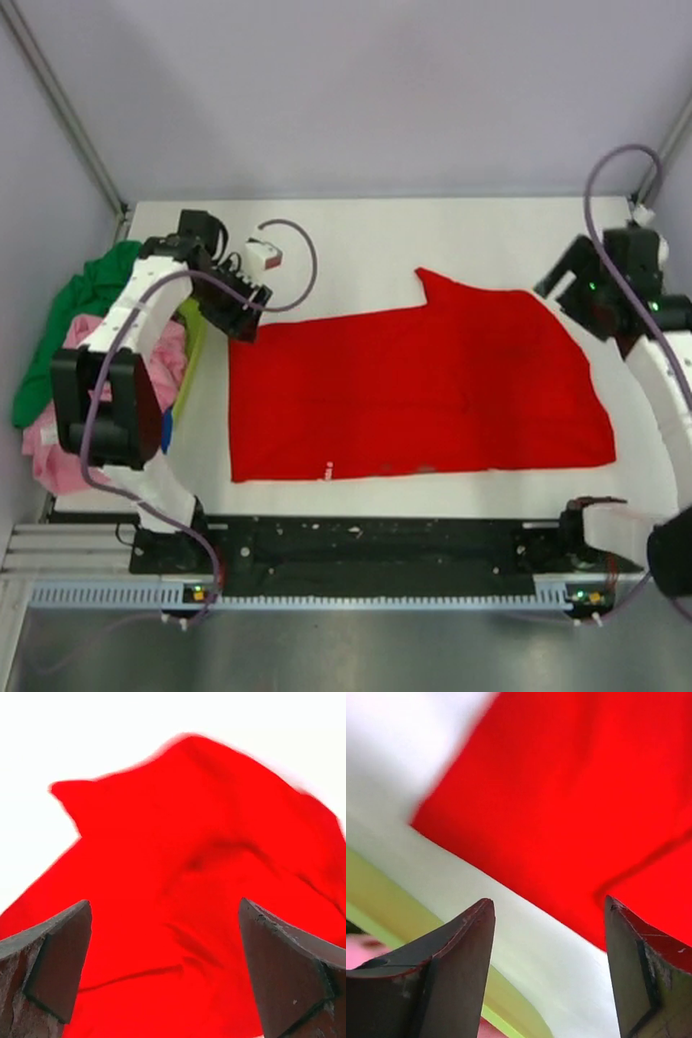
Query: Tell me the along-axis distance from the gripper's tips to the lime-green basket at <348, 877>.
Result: 3.4 cm
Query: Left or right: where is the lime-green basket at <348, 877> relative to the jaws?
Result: left
